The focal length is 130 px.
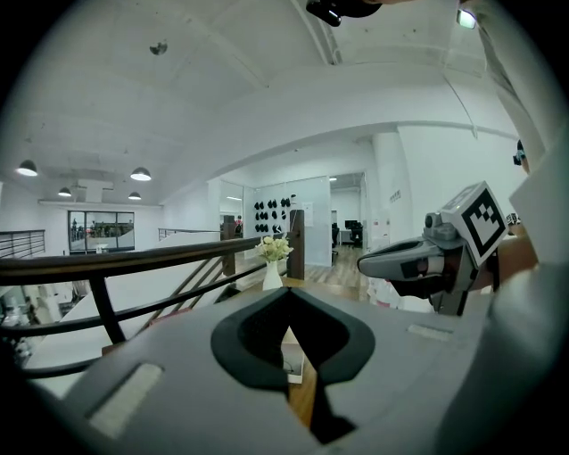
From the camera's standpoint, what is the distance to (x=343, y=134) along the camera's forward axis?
126.5cm

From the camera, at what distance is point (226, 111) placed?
82.81 inches

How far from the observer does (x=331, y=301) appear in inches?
3.21

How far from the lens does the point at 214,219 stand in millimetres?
2980

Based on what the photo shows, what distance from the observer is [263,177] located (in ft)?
13.12

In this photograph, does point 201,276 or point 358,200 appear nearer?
point 201,276

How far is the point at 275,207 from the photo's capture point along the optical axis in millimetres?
3923

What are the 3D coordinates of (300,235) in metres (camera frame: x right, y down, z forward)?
(0.188, 0.092, 1.602)

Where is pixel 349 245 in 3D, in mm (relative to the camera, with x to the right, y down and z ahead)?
(2498, 715, 4870)

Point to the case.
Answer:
(293, 359)

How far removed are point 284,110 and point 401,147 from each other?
1.54m

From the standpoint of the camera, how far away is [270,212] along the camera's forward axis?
157.75 inches

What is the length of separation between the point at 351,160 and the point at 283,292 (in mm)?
3588

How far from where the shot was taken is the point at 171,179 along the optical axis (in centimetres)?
331.5

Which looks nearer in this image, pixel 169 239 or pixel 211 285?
pixel 211 285

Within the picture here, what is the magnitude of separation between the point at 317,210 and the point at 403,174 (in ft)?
7.54

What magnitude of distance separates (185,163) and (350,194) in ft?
16.34

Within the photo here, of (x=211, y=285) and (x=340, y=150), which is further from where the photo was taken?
(x=340, y=150)
